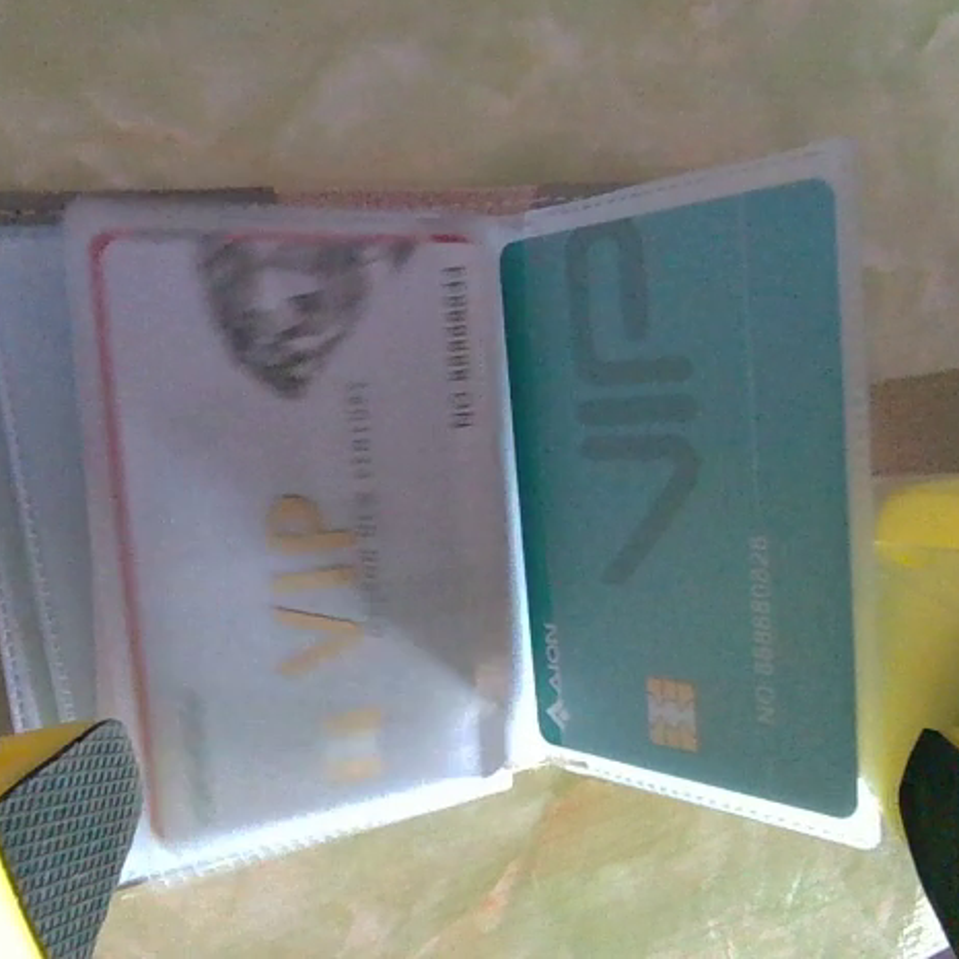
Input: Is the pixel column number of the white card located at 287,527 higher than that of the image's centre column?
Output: No.
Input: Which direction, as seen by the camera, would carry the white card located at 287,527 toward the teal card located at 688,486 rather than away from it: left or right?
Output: Right.
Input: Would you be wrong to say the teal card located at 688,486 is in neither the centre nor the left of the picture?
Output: No.
